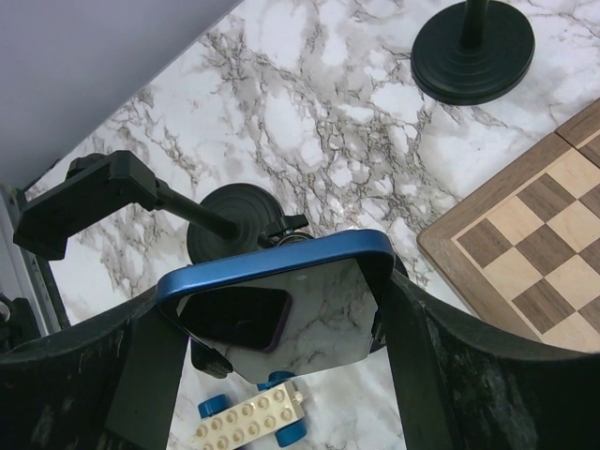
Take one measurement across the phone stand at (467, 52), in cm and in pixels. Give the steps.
Physical size ≈ 10.9 cm
Opposite edges: (412, 52), (532, 52)
Size in pixels = 532 − 412 = 120 px
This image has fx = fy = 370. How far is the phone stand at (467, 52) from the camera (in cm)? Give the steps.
Distance from the camera = focal length × physical size ÷ size in pixels = 370 × 10.9 ÷ 120 = 33.6 cm
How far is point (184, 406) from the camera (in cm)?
36.7
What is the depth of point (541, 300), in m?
0.275
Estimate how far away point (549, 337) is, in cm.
26.7
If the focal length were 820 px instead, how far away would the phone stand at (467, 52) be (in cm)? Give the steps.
Distance from the camera = focal length × physical size ÷ size in pixels = 820 × 10.9 ÷ 120 = 74.5 cm
